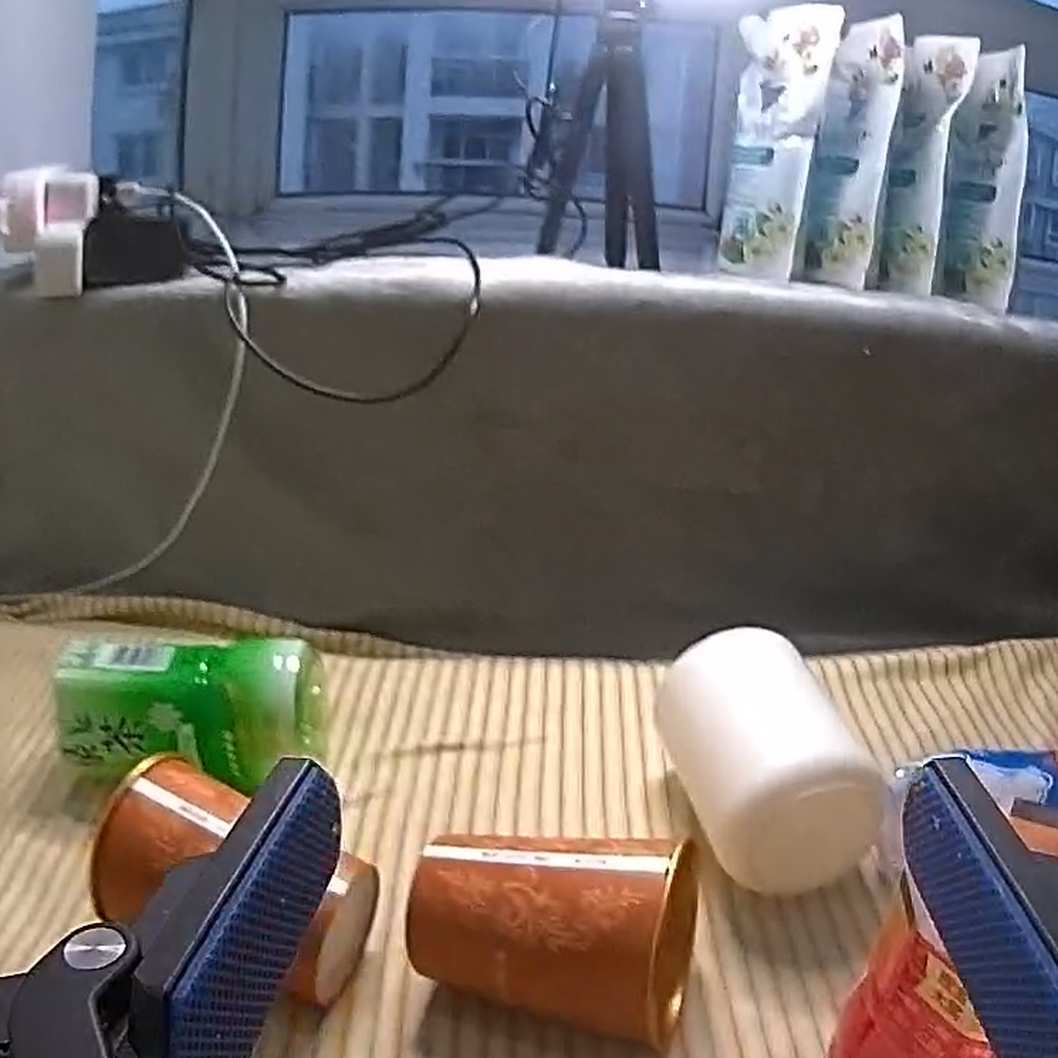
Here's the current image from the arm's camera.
Is the white cup too wide to grasp if the fingers open to 2 inches?
yes
Which way must the white cup move to be centred horizontally in the photo, right or left?
left
